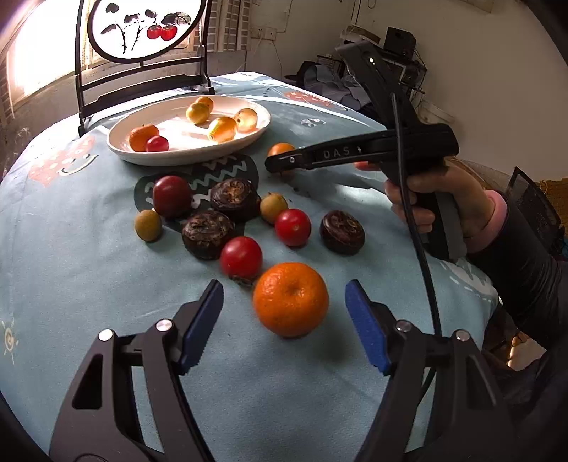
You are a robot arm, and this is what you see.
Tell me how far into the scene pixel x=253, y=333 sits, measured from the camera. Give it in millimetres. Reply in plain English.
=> Close to 128 mm.
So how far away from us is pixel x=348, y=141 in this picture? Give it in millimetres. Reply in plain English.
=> 143 mm.
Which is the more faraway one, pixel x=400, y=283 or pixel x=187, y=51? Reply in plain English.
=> Pixel x=187, y=51, I'd say.
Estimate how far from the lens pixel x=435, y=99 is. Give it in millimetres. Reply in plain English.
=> Looks like 1008 mm.
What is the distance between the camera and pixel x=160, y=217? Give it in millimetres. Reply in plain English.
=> 165 mm or so.
